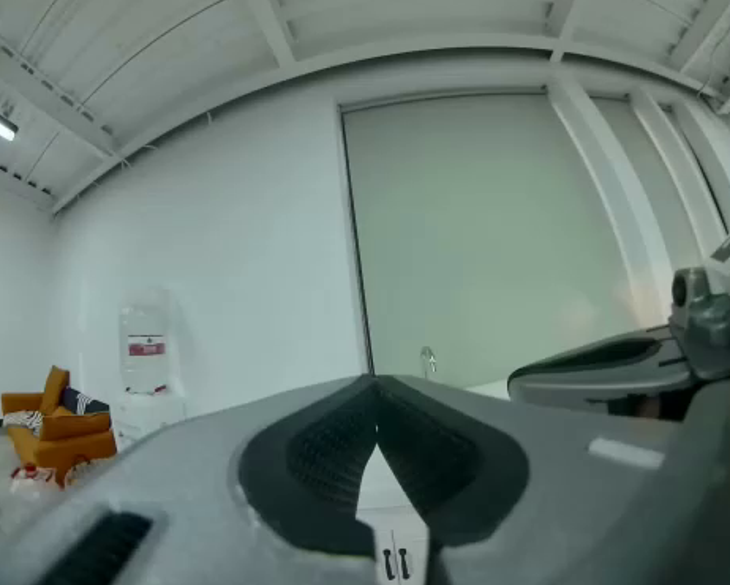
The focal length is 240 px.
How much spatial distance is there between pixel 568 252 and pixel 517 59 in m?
1.44

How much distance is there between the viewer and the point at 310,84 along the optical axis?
128.5 cm

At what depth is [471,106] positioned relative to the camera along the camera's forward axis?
1251 mm

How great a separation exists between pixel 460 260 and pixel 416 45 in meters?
1.40

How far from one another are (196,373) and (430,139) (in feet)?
6.24

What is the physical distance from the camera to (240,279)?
1.14 metres

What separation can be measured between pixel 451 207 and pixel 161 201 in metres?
1.97

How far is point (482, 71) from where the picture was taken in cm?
109.3

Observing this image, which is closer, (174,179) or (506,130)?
(506,130)

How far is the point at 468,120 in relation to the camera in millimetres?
1240

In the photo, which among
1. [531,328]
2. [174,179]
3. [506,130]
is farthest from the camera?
[174,179]

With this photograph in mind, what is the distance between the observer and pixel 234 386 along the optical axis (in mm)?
1068

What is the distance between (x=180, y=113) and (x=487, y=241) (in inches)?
89.86

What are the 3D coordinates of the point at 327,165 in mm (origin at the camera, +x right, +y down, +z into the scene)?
(-203, -671, 1148)

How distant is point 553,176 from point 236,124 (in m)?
2.17

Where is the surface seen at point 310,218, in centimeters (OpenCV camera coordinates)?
(-27.0, -35.6, 111.6)

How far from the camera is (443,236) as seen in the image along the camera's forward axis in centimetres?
116.6

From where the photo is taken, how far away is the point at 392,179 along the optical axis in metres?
1.26

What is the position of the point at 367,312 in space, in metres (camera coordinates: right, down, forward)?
(0.011, 0.098, 1.175)

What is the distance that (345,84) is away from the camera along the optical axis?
1224 mm

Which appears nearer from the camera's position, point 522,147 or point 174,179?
point 522,147

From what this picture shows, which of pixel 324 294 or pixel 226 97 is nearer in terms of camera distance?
pixel 324 294

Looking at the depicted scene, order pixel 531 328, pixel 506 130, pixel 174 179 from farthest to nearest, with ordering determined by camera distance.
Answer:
pixel 174 179 → pixel 506 130 → pixel 531 328
